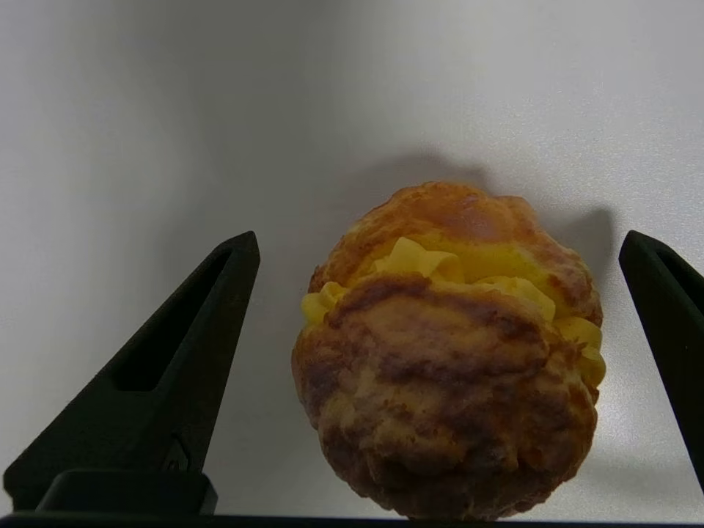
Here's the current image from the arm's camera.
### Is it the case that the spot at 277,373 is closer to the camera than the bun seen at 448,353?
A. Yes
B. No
B. No

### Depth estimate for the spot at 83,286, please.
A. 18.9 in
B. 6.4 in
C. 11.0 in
B. 6.4 in

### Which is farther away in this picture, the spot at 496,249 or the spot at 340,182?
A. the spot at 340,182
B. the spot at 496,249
A. the spot at 340,182

